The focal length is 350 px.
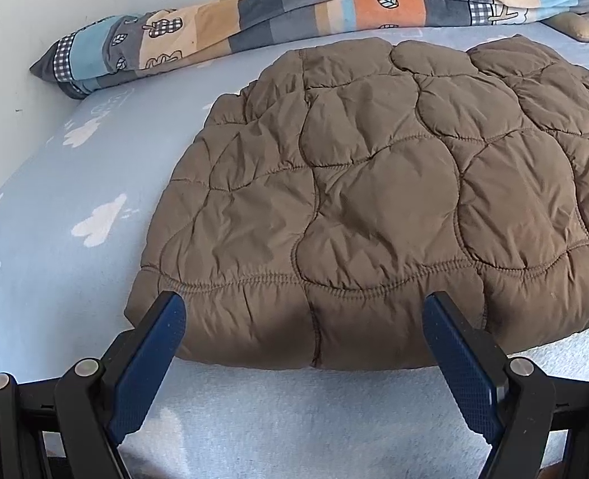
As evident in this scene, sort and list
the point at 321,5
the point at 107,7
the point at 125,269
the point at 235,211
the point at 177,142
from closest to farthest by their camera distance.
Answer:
the point at 235,211 < the point at 125,269 < the point at 177,142 < the point at 321,5 < the point at 107,7

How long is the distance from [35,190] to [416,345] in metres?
0.626

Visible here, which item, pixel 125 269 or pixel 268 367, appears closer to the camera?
pixel 268 367

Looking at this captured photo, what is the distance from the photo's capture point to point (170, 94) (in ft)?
2.088

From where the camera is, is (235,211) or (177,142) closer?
(235,211)

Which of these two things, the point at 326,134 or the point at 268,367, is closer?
the point at 268,367

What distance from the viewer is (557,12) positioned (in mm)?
545

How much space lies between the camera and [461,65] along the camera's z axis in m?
0.275

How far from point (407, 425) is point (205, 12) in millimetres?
889

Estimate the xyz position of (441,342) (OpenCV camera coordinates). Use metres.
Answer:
(0.044, 0.033, 0.096)

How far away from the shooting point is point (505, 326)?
16.3 centimetres

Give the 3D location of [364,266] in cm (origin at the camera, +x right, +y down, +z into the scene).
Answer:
(3.8, 1.5, 18.4)

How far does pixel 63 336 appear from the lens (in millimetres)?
272

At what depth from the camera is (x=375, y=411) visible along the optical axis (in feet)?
0.693

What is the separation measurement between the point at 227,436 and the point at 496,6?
0.949 metres

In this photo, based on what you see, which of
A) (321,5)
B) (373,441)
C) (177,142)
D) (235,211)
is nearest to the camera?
(373,441)

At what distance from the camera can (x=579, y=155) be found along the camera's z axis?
0.600 ft

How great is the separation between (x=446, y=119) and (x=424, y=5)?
0.635 meters

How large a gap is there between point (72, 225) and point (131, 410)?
0.410m

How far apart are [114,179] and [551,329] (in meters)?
0.514

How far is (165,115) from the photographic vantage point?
1.826ft

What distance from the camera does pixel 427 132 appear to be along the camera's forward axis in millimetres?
221

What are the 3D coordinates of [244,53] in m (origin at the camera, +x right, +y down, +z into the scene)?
(-0.123, -0.437, 0.727)
